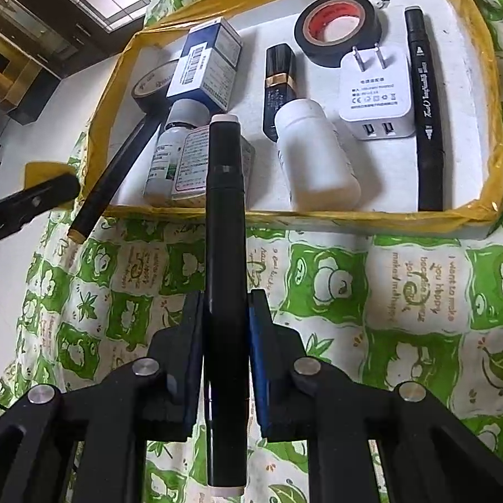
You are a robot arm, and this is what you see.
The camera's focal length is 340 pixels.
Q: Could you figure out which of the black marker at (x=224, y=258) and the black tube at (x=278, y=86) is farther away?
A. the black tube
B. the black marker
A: A
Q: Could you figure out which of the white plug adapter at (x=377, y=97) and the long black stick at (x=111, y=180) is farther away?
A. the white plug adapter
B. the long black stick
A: B
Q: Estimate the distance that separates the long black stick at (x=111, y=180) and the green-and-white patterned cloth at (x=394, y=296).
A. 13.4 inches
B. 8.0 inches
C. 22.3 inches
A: B
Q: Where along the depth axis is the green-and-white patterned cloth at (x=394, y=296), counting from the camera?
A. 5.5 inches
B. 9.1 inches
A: A
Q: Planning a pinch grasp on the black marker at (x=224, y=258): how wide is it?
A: 0.6 inches
